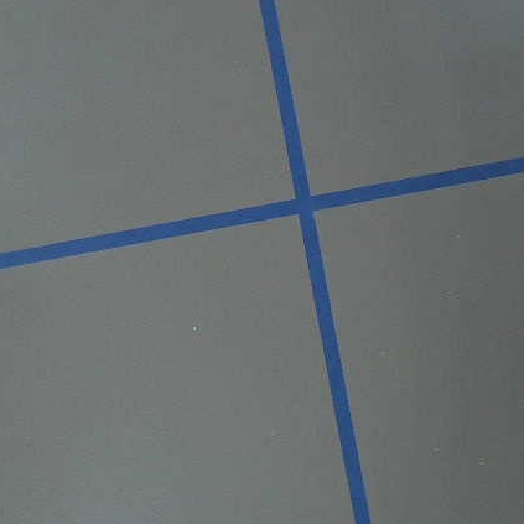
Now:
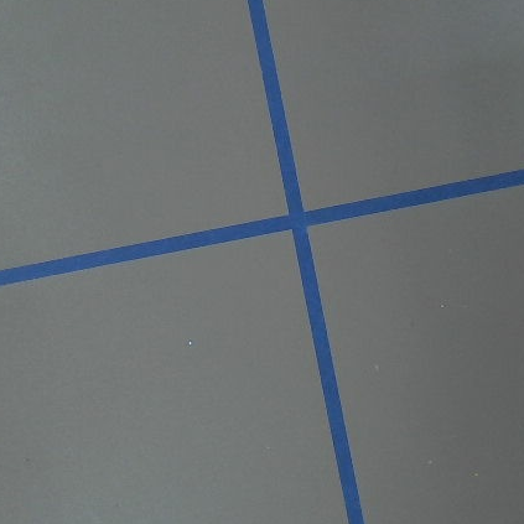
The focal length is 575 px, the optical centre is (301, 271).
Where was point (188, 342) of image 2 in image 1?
[193, 327]
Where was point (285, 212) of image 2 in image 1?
[292, 196]
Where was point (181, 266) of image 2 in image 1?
[186, 251]
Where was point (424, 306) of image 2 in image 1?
[431, 293]
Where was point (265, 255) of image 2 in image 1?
[271, 240]
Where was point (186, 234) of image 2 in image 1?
[191, 218]
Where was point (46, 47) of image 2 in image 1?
[51, 27]
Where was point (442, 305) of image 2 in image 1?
[450, 292]
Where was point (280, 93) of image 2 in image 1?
[288, 76]
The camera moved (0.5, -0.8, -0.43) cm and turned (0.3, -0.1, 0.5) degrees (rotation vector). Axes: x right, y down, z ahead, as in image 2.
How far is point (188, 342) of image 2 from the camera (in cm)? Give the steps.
Match in image 1: (193, 327)
Lens distortion: small
Corrected for the turn = (193, 327) rotated by (-0.3, 0.1, -0.5) degrees = (194, 331)
Disparity in y = 331 − 342 = -11 px
Pixels from centre = 331 − 271 = 60 px
Depth = (focal length × move down − pixels from centre × move ahead) / disparity = (575 × (-0.8) − 60 × (-0.43)) / (-11) = (-460 − (-25.8)) / (-11) = -434.2 / (-11) = 39.5 cm
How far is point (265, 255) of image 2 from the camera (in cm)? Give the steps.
Match in image 1: (271, 240)
Lens distortion: small
Corrected for the turn = (271, 240) rotated by (-0.3, 0.1, -0.5) degrees = (272, 243)
Disparity in y = 243 − 255 = -12 px
Pixels from centre = 243 − 271 = -28 px
Depth = (focal length × move down − pixels from centre × move ahead) / disparity = (575 × (-0.8) − (-28) × (-0.43)) / (-12) = (-460 − 12.04) / (-12) = -472.04 / (-12) = 39.3 cm
